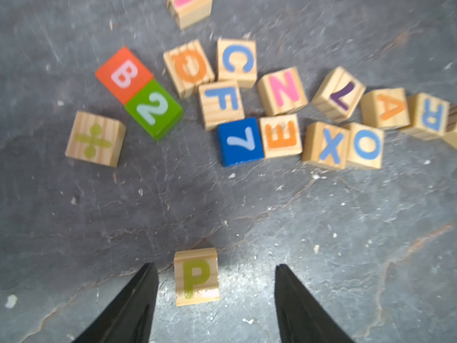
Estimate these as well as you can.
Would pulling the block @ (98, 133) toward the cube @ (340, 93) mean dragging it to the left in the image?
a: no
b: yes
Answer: a
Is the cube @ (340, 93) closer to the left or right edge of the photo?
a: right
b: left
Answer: a
